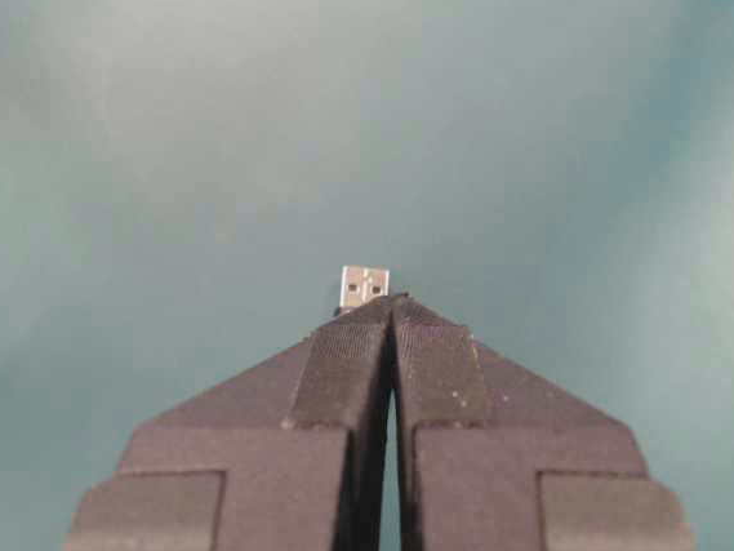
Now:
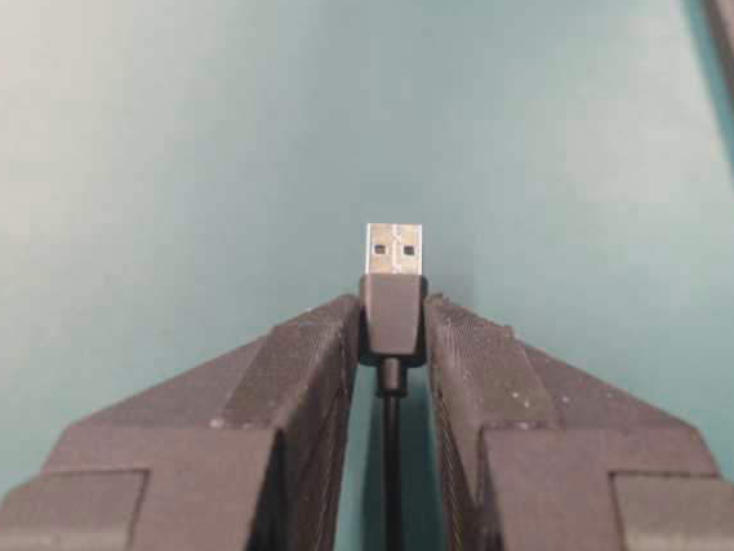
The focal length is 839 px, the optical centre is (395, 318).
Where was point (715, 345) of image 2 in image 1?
out of view
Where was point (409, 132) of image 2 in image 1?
[675, 248]
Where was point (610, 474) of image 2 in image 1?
on the gripper
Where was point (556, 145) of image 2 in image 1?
out of view
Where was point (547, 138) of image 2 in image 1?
out of view
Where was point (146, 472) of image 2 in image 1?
on the gripper
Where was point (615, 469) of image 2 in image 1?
on the gripper
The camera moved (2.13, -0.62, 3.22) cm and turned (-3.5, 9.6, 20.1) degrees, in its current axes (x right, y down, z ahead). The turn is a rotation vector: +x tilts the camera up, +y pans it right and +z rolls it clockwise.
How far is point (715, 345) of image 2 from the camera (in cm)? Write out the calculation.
Match in image 1: out of view, so can't triangulate
Depth: about 18.6 cm
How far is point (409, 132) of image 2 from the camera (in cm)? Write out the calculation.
Match in image 1: (675, 248)
Lens distortion: small
Corrected for the turn = (675, 248) rotated by (3.5, -9.6, -20.1) degrees = (482, 135)
Shift in x = 482 - 409 = 73 px
Pixels from centre = 482 - 395 = 87 px
Depth = (focal length * move right - pixels from centre * move ahead) / shift = (839 * 2.13 - 87 * 3.22) / 73 = (1787.07 - 280.14) / 73 = 1506.93 / 73 = 20.6 cm
